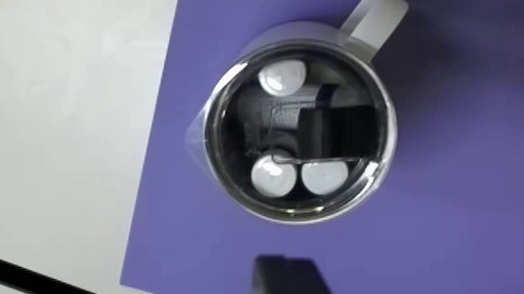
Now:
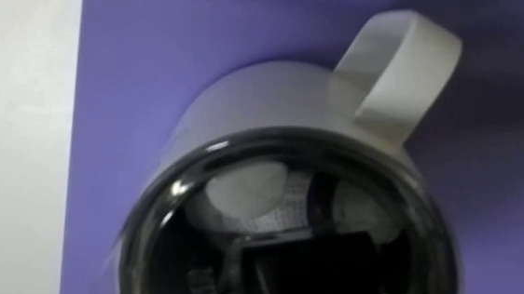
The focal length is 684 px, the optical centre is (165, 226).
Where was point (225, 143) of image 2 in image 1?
[271, 46]
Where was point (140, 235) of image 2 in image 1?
[219, 100]
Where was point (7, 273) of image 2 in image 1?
[107, 157]
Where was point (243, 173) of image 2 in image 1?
[280, 66]
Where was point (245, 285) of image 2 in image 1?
[275, 130]
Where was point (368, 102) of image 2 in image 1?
[353, 34]
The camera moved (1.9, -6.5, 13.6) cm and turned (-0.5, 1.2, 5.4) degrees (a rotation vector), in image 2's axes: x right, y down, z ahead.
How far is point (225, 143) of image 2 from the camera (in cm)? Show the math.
In image 1: (271, 46)
Lens distortion: small
Corrected for the turn = (271, 46) rotated by (0.5, -1.2, -5.4) degrees = (239, 32)
Disparity in y = 32 − 143 = -111 px
Pixels from centre = 32 − 226 = -194 px
Depth = (focal length × move down − pixels from centre × move ahead) ÷ disparity = (684 × (-6.5) − (-194) × 13.6) ÷ (-111) = (-4446 − (-2638.4)) ÷ (-111) = -1807.6 ÷ (-111) = 16.3 cm
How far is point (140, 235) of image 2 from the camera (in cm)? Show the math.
In image 1: (219, 100)
Lens distortion: small
Corrected for the turn = (219, 100) rotated by (0.5, -1.2, -5.4) degrees = (192, 90)
Disparity in y = 90 − 235 = -145 px
Pixels from centre = 90 − 226 = -136 px
Depth = (focal length × move down − pixels from centre × move ahead) ÷ disparity = (684 × (-6.5) − (-136) × 13.6) ÷ (-145) = (-4446 − (-1849.6)) ÷ (-145) = -2596.4 ÷ (-145) = 17.9 cm
